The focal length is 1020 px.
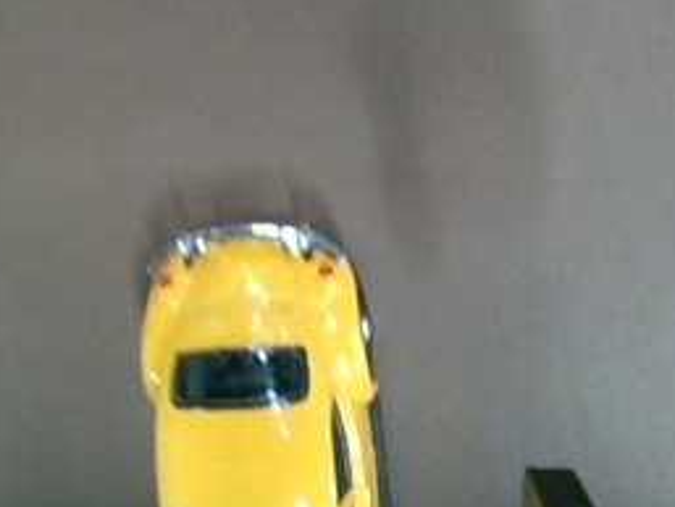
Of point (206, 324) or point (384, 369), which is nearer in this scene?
point (206, 324)

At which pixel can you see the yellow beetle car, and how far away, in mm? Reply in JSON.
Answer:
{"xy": [261, 500], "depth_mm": 191}

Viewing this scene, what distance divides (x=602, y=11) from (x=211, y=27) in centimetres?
7.8

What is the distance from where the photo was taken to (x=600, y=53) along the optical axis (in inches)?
7.87

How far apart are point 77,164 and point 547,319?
10.5 cm

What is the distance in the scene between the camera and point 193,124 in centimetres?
21.1

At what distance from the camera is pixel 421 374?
0.223 metres

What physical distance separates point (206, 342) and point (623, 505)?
10.1 centimetres

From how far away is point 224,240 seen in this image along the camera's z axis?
204 millimetres

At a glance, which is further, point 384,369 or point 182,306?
point 384,369

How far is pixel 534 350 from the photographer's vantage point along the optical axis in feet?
0.720

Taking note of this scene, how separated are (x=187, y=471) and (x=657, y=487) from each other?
102 mm

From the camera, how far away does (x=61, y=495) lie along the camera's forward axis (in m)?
0.240

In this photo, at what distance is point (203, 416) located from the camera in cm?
18.9

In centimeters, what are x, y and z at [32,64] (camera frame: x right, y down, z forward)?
(-6.5, -4.0, 21.0)

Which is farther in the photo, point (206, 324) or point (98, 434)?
point (98, 434)

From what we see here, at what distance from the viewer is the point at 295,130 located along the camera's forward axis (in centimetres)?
21.0

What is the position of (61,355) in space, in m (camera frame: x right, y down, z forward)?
(-0.062, 0.022, 0.230)
